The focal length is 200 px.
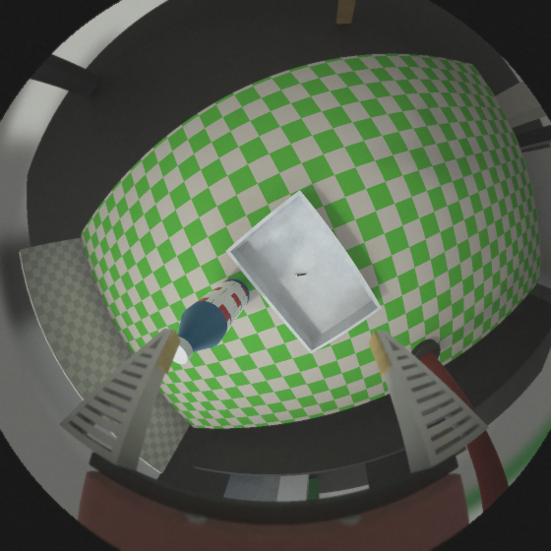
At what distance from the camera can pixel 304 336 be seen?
0.37 m

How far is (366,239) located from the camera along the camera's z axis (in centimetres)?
32.7

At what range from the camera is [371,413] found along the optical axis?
1.453ft

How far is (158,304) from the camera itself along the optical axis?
0.42m

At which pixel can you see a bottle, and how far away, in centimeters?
(211,318), 23.4 centimeters

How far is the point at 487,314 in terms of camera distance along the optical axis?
1.019ft

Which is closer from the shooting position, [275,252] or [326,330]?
[275,252]

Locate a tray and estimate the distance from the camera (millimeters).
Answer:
(314,255), 344 millimeters

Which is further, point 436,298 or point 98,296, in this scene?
point 98,296

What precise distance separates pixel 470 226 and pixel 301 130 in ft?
1.40

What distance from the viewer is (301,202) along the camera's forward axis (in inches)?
12.77

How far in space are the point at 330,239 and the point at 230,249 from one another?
0.17 m

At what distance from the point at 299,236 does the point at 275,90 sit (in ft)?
1.04

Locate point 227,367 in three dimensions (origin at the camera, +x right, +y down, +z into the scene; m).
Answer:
(-0.118, 0.227, 0.437)

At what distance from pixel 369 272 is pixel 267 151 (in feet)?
0.97

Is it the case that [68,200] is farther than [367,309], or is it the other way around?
[68,200]

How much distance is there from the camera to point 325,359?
1.300 ft

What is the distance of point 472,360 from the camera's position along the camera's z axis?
35.6cm

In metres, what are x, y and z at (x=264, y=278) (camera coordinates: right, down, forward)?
(-0.021, 0.006, 0.367)
